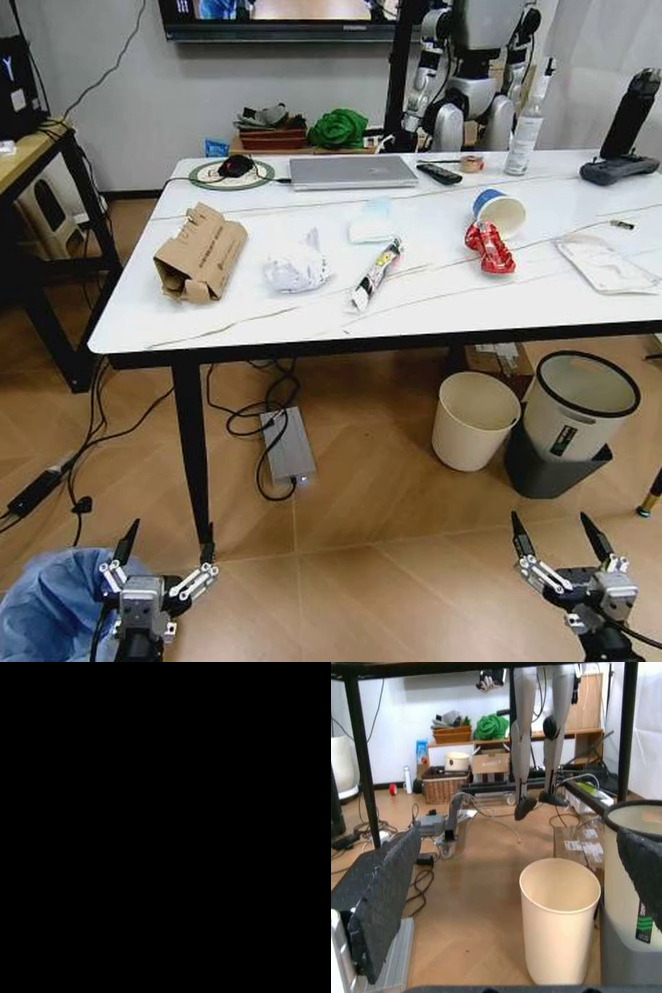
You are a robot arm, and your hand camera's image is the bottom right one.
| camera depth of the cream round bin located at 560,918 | 0.57 m |
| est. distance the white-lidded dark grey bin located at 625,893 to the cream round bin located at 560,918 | 0.15 m |
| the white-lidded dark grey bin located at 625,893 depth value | 0.50 m |
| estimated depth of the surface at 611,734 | 2.17 m |
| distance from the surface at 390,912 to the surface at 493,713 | 2.62 m |
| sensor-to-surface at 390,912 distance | 0.09 m |
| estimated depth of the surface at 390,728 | 2.52 m |
